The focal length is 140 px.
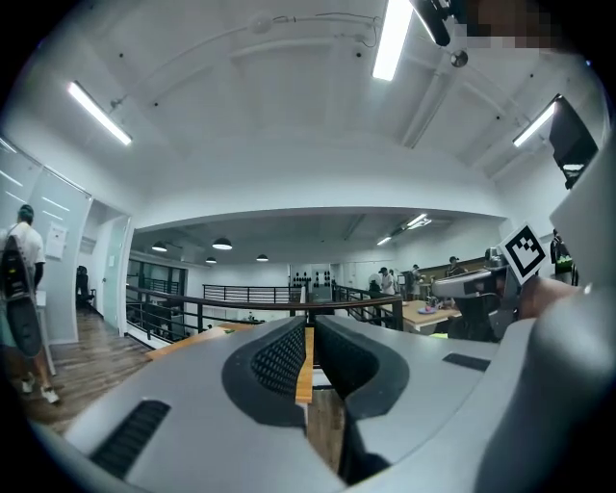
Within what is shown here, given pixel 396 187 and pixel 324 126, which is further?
pixel 324 126

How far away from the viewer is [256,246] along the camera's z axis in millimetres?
6950

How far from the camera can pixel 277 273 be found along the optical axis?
7114mm

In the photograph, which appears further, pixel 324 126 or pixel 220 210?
pixel 324 126

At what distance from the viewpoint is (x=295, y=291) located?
7371 millimetres

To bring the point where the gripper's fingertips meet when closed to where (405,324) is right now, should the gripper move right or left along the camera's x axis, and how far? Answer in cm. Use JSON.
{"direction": "right", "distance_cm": 113.9}

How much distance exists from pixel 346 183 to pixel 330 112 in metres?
1.315

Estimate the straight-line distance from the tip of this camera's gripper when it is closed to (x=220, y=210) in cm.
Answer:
224.4

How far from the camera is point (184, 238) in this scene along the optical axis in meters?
4.967

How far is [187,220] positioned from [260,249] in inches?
199.66

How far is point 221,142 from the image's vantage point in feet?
7.203

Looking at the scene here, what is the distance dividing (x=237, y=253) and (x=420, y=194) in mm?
7459

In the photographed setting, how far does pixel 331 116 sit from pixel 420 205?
1989 mm

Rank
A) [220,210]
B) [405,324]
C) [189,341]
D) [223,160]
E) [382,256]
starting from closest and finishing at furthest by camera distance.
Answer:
[189,341] → [405,324] → [220,210] → [223,160] → [382,256]

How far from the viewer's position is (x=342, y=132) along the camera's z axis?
6.968 feet

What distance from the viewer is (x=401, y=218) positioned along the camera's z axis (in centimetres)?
508.3

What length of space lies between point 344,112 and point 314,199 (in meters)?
1.647

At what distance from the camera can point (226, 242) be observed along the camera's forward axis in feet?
11.587

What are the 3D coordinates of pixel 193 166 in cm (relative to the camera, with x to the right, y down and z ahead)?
(-222.5, -153.3, 214.1)

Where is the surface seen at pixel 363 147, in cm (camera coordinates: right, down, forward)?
(87.7, -162.9, 206.7)

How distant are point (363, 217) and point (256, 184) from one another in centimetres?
398.7

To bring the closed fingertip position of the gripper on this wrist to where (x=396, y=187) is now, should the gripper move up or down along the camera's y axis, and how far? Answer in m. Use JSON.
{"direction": "up", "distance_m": 0.922}

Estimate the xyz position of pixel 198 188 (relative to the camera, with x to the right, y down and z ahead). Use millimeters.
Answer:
(-1872, -973, 2004)

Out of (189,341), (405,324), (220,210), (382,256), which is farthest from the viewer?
(382,256)

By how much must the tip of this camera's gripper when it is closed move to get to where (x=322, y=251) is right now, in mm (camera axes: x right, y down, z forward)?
(585, 217, 6689)

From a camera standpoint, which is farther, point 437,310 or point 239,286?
point 239,286

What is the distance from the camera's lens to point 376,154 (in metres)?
2.039
